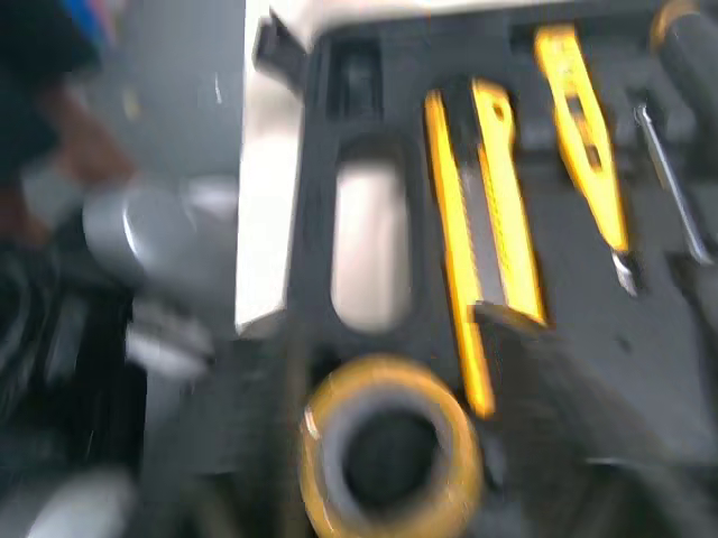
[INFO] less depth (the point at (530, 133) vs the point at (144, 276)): the point at (530, 133)
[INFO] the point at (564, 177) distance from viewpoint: 17cm
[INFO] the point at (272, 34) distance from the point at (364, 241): 9cm
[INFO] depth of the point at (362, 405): 11cm
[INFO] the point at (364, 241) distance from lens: 18cm
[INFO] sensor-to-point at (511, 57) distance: 19cm
